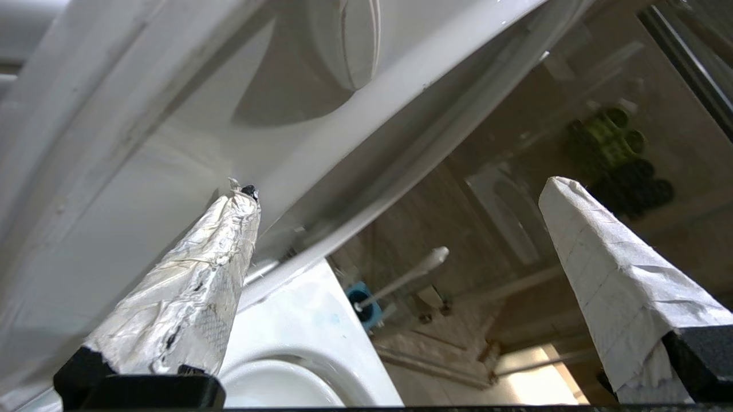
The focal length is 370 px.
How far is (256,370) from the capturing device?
0.38m

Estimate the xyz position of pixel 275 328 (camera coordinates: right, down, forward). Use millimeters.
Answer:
(-104, 133, 415)

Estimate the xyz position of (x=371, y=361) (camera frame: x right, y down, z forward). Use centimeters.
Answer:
(0.6, 20.1, 48.9)

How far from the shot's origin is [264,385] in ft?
1.23

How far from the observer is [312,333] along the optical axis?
44.6 centimetres

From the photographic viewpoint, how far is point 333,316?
481 mm

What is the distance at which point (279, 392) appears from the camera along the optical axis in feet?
1.26

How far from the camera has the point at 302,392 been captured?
0.40m

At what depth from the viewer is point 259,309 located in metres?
0.41

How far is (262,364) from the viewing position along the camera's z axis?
1.264 ft

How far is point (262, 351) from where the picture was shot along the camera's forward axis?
15.45 inches
